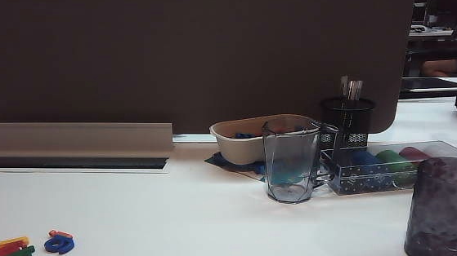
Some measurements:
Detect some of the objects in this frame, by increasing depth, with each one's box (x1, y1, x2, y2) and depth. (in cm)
clear glass mug: [262, 115, 338, 204]; 47.3 cm
beige plastic bowl: [209, 114, 305, 165]; 58.7 cm
black mesh pen holder: [320, 97, 375, 149]; 61.0 cm

